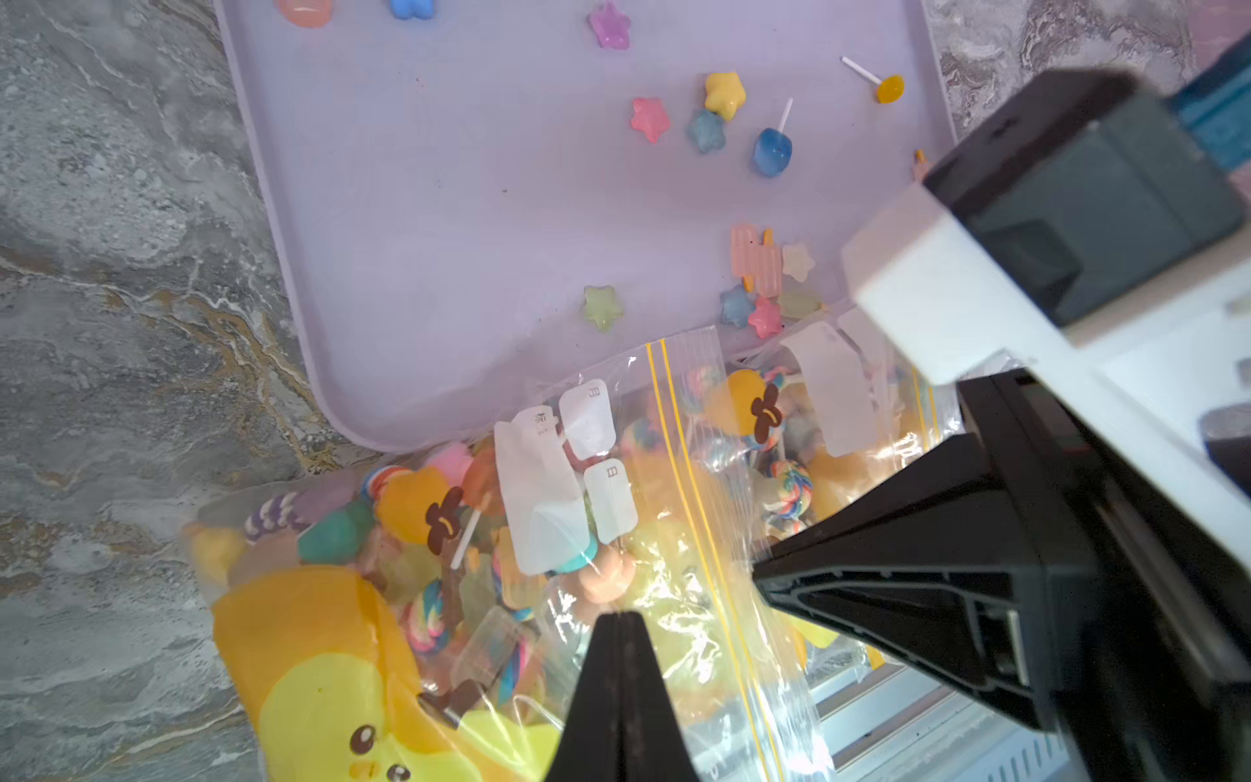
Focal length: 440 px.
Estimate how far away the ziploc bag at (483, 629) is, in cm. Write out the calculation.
Physical span ≈ 17.5 cm
Opposite edges: (240, 695), (750, 557)
Span in the image = √((750 - 240)² + (695 - 557)²) = 528 px
Depth = focal length × physical span / span in the image = 440 × 17.5 / 528 = 14.6 cm
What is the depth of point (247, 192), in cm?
17.9
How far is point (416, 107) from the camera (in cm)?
19.7
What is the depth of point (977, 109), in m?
0.310
